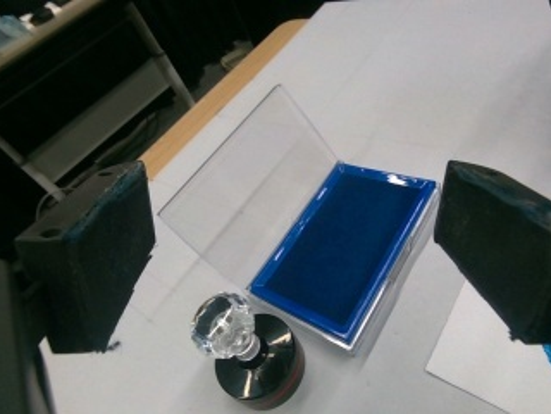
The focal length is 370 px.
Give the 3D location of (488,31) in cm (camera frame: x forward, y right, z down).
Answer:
(38.9, 22.4, -18.4)

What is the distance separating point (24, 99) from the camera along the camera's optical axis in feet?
4.569

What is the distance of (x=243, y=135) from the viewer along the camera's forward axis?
0.268 m

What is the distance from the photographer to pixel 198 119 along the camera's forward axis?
1.726ft

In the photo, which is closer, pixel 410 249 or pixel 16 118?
pixel 410 249

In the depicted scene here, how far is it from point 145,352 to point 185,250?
0.303 ft

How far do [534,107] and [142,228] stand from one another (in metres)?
0.329

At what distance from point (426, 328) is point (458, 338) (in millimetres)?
18

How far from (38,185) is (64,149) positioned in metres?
0.179

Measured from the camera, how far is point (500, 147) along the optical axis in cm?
28.7

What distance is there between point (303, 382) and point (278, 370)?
0.079 feet

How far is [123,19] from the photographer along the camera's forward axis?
62.48 inches

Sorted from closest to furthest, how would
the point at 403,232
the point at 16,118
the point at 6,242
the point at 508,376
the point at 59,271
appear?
the point at 59,271
the point at 508,376
the point at 403,232
the point at 16,118
the point at 6,242

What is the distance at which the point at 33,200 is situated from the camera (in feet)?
4.978

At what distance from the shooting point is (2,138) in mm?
1357

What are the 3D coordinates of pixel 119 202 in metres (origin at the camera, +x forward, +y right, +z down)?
(0.084, -0.035, -0.001)

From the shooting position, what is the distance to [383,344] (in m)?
0.222

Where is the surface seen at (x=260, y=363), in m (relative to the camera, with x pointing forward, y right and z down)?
(0.216, -0.008, 0.090)

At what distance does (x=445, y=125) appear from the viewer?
0.324m

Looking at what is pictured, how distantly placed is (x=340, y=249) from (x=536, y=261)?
0.191 m

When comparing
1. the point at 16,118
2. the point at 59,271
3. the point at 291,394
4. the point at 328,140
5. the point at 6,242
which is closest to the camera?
the point at 59,271

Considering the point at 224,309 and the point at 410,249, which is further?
the point at 410,249
